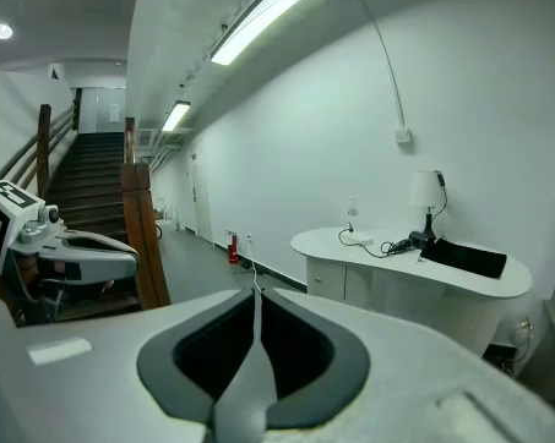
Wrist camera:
### From where this photo was taken, how far away is the point at (251,37)? Measure in cm. No need to be exact.
Approx. 95cm.

### is the point at (126,103) closer than 87cm to the camera
No.

### What is the depth value of the point at (347,98)? Measure in cm. No need to be exact.
Approx. 111cm.

### Of the point at (223,103) and the point at (99,190), which sits deeper in the scene?
The point at (223,103).

### I'm wondering how far the point at (99,190) is from the point at (251,37). Measure in cm. No need to be exact.
Approx. 229cm.

